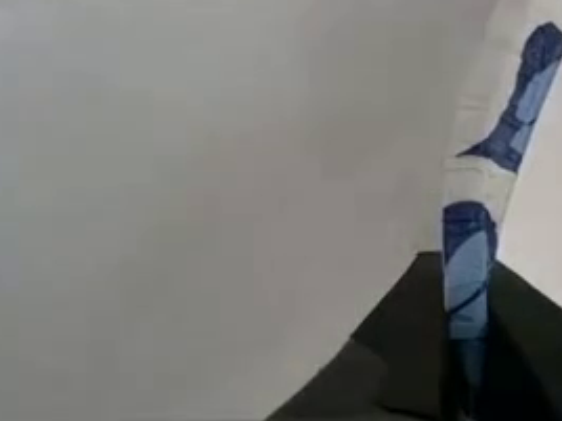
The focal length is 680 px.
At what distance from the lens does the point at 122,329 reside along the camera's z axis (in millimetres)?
214

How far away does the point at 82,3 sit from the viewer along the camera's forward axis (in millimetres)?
207

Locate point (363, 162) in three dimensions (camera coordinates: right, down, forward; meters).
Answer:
(0.035, -0.020, 0.281)

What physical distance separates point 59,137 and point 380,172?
13.5 cm

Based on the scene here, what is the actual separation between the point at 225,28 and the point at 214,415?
0.131m

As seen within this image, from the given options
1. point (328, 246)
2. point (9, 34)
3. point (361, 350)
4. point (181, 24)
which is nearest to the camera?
point (361, 350)

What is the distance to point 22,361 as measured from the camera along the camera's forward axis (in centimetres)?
19.6

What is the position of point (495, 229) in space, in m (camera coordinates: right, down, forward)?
(0.028, 0.003, 0.086)

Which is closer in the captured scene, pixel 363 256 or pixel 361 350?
pixel 361 350

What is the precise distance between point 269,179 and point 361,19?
0.087 m

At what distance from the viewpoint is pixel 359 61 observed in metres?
0.282

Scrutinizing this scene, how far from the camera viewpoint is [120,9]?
0.704 ft

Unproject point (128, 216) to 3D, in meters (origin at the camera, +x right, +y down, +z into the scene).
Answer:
(-0.045, 0.002, 0.216)

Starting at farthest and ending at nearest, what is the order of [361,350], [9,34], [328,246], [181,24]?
1. [328,246]
2. [181,24]
3. [9,34]
4. [361,350]

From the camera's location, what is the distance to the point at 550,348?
0.070m

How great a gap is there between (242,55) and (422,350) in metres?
0.187

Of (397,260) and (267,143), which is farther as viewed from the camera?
(397,260)

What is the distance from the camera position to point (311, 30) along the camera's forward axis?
0.264 meters

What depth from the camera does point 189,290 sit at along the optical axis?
0.229 metres

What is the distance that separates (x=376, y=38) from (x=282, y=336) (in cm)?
13.2

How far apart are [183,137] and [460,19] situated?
0.176 m

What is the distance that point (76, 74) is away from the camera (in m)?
0.206
